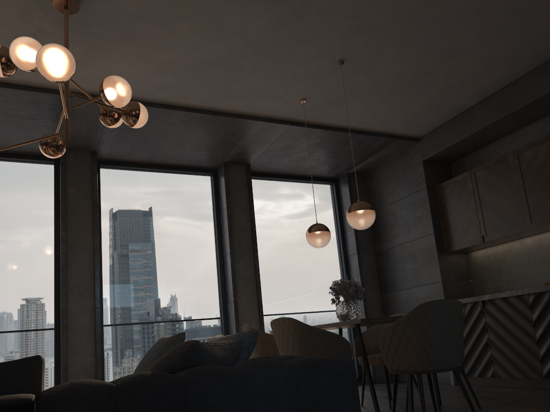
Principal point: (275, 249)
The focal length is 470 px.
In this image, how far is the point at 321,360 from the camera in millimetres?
1813

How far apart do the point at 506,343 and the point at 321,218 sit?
120 inches

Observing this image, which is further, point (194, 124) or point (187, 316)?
point (187, 316)

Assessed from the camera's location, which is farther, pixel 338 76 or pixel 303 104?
pixel 303 104

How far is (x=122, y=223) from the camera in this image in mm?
5688

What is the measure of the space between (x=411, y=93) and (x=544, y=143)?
140 centimetres

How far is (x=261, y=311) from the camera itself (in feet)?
19.3

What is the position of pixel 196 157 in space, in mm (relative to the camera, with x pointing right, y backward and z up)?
(-980, -5906, 1140)

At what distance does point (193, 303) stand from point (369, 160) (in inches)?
121

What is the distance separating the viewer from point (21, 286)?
509 centimetres

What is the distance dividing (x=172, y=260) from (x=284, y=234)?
163cm

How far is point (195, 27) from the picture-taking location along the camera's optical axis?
359 cm

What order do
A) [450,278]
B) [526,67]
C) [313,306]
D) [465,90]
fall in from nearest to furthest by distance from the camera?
1. [526,67]
2. [465,90]
3. [450,278]
4. [313,306]

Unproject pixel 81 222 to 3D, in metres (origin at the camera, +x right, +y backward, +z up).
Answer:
(-2.13, -5.24, 0.29)

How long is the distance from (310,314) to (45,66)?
4.81 meters

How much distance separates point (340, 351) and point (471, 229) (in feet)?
9.81

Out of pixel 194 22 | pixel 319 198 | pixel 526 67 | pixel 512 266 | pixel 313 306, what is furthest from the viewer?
pixel 319 198

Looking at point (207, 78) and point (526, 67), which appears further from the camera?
point (526, 67)

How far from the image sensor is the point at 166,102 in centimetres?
463

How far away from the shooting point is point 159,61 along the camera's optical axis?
398 cm

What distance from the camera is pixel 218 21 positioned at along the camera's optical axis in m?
3.55

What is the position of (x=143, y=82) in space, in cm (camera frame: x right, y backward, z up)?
(-118, -426, 150)

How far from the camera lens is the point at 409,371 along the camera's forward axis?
3.05m
